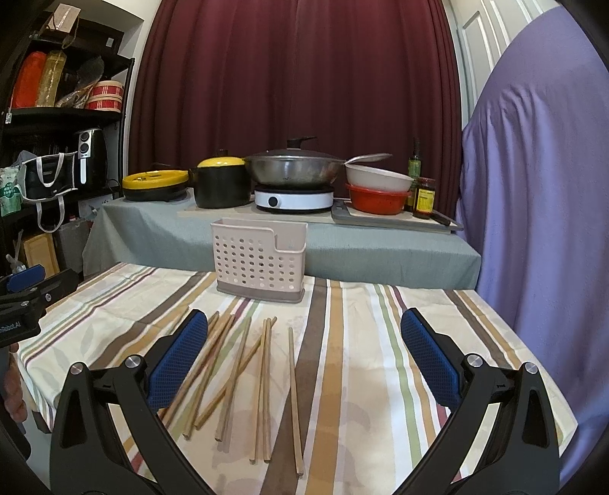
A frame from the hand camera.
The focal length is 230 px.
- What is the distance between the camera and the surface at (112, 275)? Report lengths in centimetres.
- The depth is 47.8 cm.
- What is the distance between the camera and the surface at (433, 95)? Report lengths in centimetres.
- The depth is 72.0 cm.
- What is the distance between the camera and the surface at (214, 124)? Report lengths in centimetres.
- The depth is 103.4 cm.
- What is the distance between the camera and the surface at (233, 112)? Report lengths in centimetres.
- The depth is 99.7 cm.
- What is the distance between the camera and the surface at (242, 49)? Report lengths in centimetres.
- The depth is 85.3 cm.
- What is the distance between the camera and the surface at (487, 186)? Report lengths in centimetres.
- The depth is 57.7 cm.
